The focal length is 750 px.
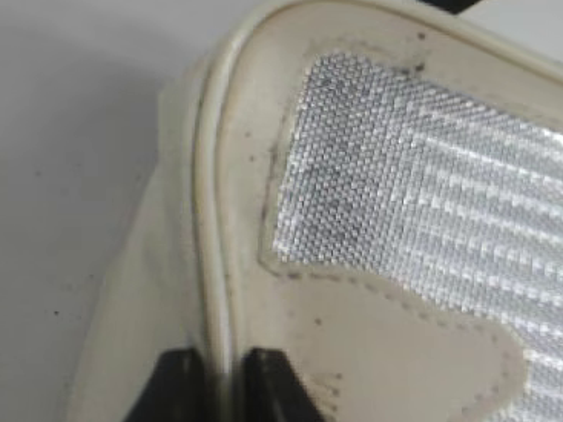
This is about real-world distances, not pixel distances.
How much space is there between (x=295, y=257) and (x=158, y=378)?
0.095m

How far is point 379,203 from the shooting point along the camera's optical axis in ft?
0.694

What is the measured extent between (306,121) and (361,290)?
0.048m

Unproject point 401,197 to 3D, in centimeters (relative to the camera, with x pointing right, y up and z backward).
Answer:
(3.3, 0.4, -21.5)

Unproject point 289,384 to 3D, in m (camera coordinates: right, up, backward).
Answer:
(0.001, -0.024, -0.105)

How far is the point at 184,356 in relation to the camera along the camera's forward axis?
11.4 cm

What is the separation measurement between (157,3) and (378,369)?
12.6 cm

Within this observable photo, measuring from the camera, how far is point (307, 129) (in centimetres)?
20.3

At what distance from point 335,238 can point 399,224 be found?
21 mm

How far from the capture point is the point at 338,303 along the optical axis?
0.662 ft

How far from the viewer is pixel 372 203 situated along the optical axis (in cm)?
21.0

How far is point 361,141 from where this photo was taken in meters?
0.210

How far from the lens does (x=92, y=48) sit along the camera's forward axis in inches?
8.63

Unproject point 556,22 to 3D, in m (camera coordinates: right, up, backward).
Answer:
(0.097, 0.068, -0.281)

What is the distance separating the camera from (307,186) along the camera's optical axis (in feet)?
0.661

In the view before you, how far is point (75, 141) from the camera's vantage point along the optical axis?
21.4cm

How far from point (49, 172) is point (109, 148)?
0.062 feet
